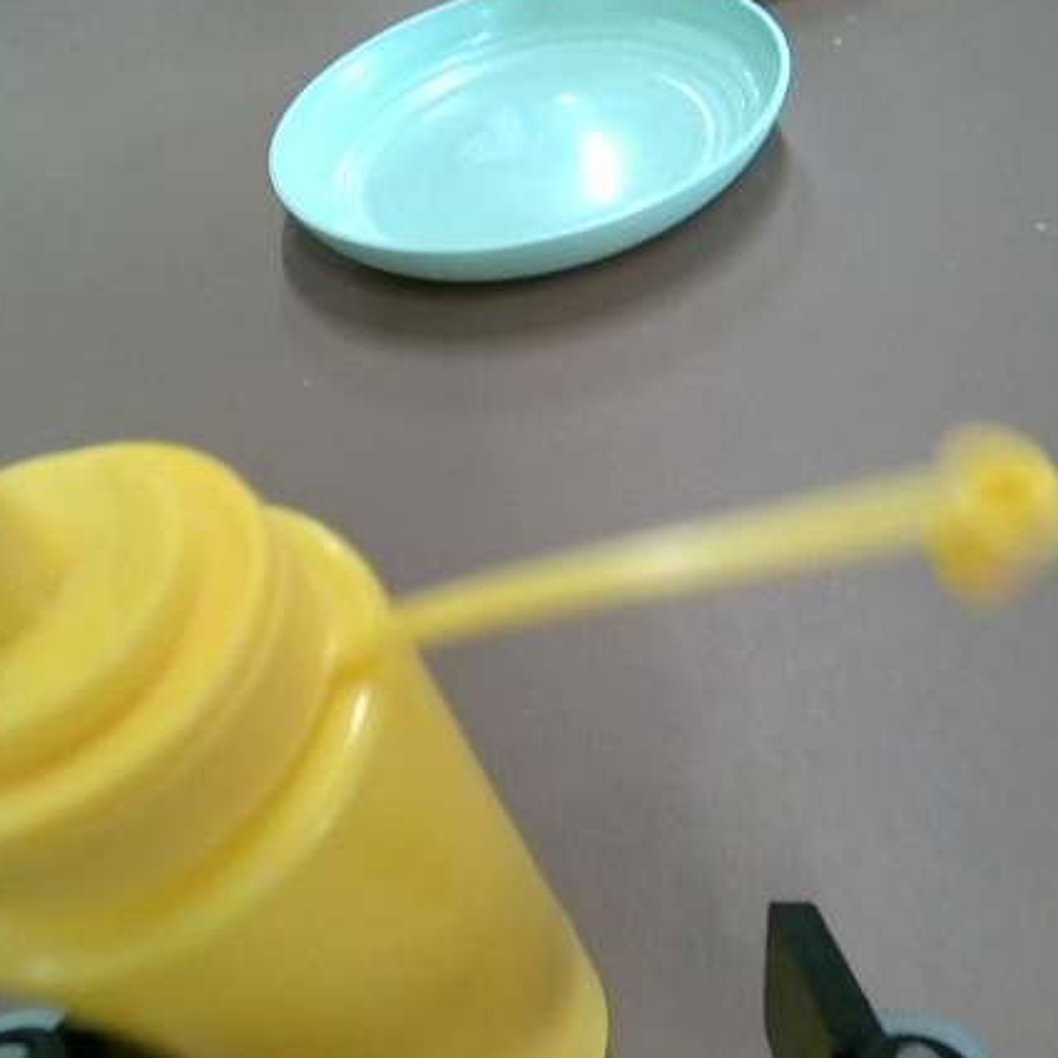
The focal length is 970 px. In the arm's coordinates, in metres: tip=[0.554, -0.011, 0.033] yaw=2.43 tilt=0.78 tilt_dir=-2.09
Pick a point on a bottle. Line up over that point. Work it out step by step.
Bottle: at (212, 820)
Where the gripper would land: (505, 924)
Gap right in the image ~ 0.004 m
Gap up in the image ~ -0.024 m (measured in the arm's xy plane; from this camera angle, the point appears above the landing spot)
Image right, in the arm's axes = (cos(yaw), sin(yaw)) = (cos(2.43), sin(2.43)) = (-0.757, 0.653)
Image up, in the arm's axes = (-sin(yaw), cos(yaw)) = (-0.653, -0.757)
Move = gap right * image right + gap up * image up = 0.004 * (-0.757, 0.653) + (-0.024) * (-0.653, -0.757) = (0.013, 0.021) m
Target = tip + move = (0.554, -0.011) + (0.013, 0.021) = (0.567, 0.010) m
Distance to move = sqrt(0.013**2 + 0.021**2) = 0.025 m
Lined up before the move (within 0.02 m)? 0.025 >= 0.02, so no
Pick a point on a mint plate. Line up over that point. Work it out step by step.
Mint plate: at (536, 123)
Where the gripper would land: (505, 924)
Gap right in the image ~ -0.004 m
Gap up in the image ~ 0.324 m
Image right, in the arm's axes = (cos(yaw), sin(yaw)) = (cos(2.43), sin(2.43)) = (-0.757, 0.653)
Image up, in the arm's axes = (-sin(yaw), cos(yaw)) = (-0.653, -0.757)
Move = gap right * image right + gap up * image up = -0.004 * (-0.757, 0.653) + 0.324 * (-0.653, -0.757) = (-0.209, -0.248) m
Target = tip + move = (0.554, -0.011) + (-0.209, -0.248) = (0.345, -0.259) m
Distance to move = sqrt((-0.209)**2 + (-0.248)**2) = 0.324 m
Lined up before the move (within 0.02 m)? 0.324 >= 0.02, so no
